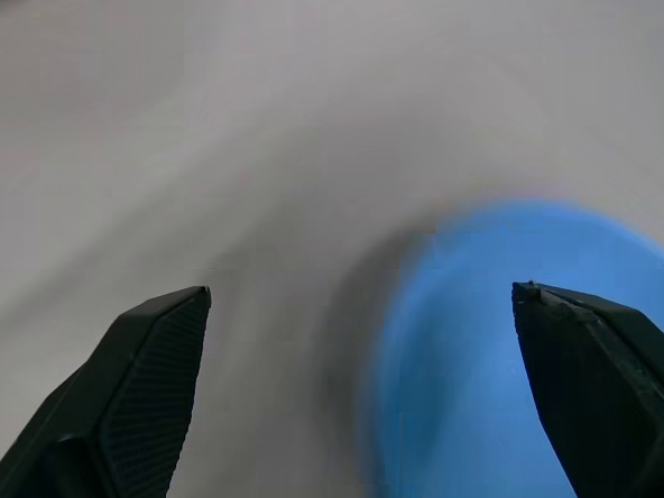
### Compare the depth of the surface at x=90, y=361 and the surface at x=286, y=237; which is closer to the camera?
the surface at x=90, y=361

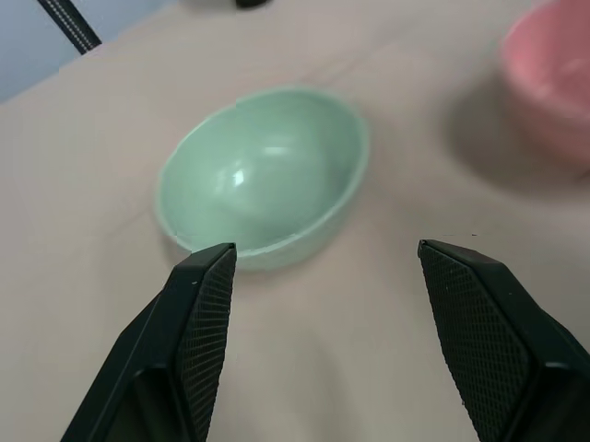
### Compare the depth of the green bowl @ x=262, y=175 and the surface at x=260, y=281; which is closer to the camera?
the surface at x=260, y=281

